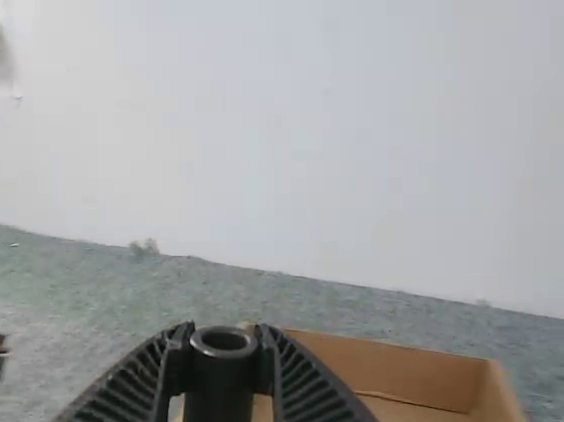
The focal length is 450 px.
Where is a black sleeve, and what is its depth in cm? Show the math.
Location: (219, 402)
Opposite edges: (185, 399), (252, 403)
Span in the image = √((252 − 185)² + (403 − 399)²) = 67 px
Physical span ≈ 1.7 cm
Distance from the camera = focal length × physical span / span in the image = 450 × 1.7 / 67 = 11.4 cm
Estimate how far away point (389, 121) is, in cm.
38.2
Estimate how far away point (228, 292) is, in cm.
42.5
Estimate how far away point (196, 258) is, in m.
0.508
